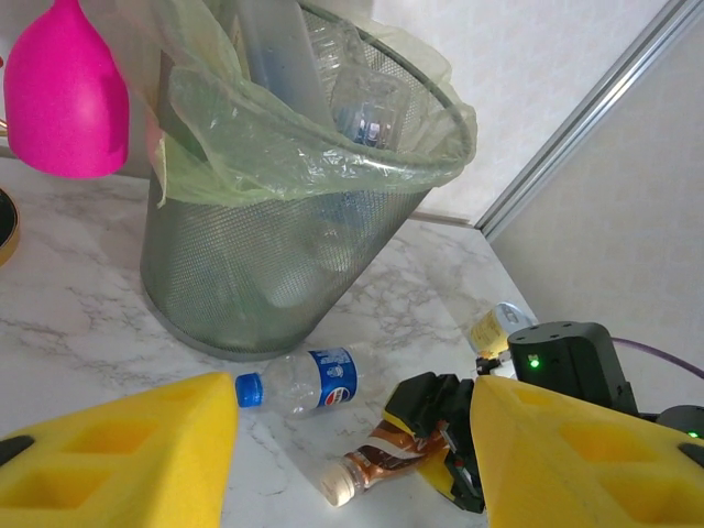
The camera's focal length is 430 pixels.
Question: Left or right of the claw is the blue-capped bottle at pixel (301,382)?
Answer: left

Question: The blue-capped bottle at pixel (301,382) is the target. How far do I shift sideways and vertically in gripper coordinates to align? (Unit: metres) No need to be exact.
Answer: left by 0.05 metres; down by 0.23 metres

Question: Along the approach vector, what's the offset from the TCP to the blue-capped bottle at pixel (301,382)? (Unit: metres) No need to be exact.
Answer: approximately 0.23 metres

